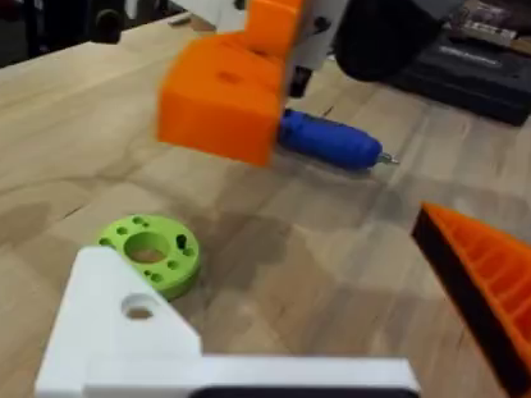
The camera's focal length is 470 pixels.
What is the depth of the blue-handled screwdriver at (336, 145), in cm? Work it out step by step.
Physical size ≈ 4.7 cm
Endpoints: (330, 164), (344, 124)
Size in pixels = √((344 − 330)² + (164 − 124)²) = 42 px
Depth = focal length × physical size / size in pixels = 470 × 4.7 / 42 = 52.6 cm
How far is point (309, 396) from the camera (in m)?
0.066
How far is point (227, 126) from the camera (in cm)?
15.5
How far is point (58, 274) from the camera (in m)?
0.357
